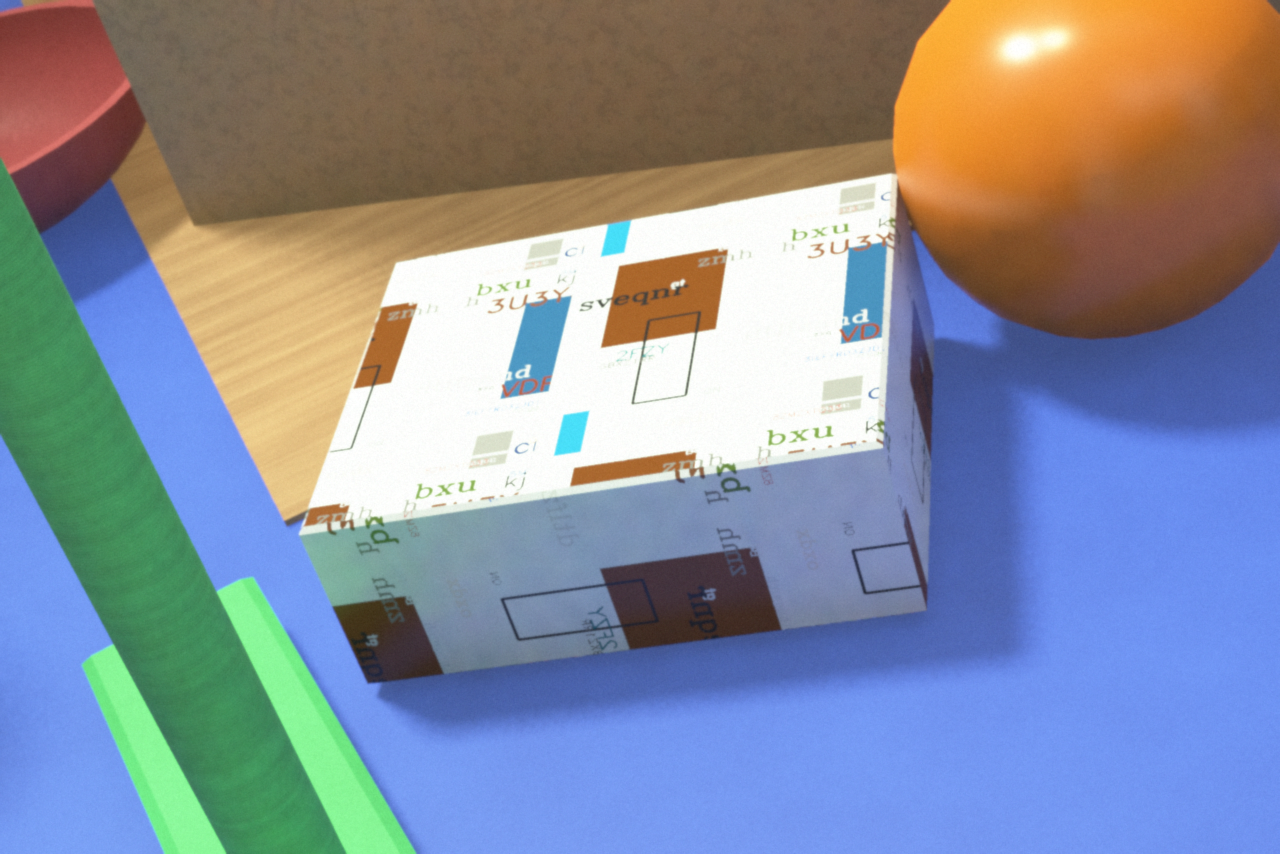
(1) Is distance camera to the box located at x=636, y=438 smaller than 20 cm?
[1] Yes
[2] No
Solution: 2
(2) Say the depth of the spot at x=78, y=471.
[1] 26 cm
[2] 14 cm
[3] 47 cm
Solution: 1
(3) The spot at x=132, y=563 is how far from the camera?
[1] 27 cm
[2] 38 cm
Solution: 1
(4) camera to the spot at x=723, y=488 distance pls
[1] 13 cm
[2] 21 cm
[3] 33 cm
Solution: 3
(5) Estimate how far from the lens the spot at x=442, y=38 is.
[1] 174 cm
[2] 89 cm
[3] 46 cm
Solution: 3
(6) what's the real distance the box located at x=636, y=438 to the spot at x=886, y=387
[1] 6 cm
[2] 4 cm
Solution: 2
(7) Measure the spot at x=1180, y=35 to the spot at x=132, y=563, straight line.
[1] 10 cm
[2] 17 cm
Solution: 2
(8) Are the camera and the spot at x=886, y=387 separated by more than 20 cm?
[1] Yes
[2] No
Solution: 1
